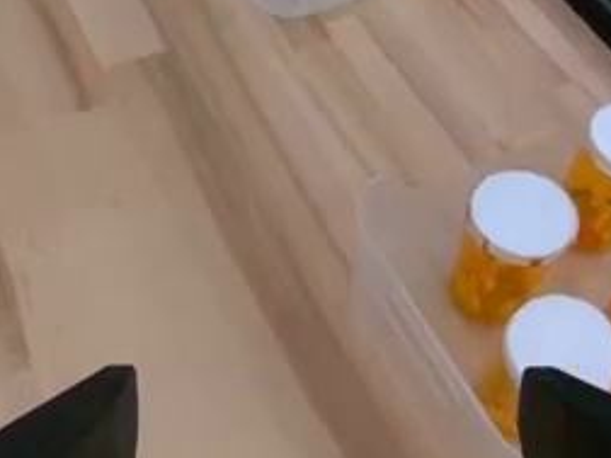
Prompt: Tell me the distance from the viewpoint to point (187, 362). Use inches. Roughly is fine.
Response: ~15 in

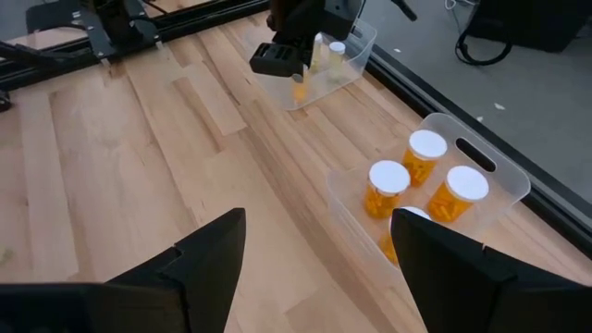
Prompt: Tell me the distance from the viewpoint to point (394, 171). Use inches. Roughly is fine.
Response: ~13 in

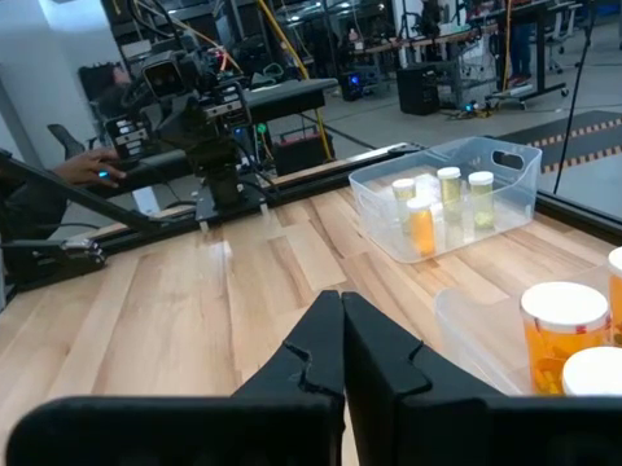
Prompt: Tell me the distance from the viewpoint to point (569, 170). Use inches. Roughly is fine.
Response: ~114 in

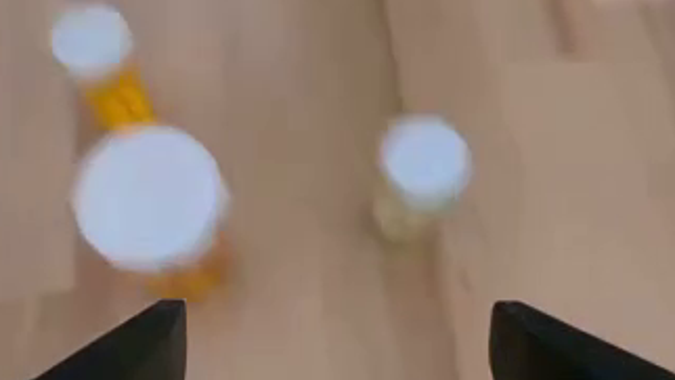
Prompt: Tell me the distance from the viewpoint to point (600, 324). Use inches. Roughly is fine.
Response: ~10 in

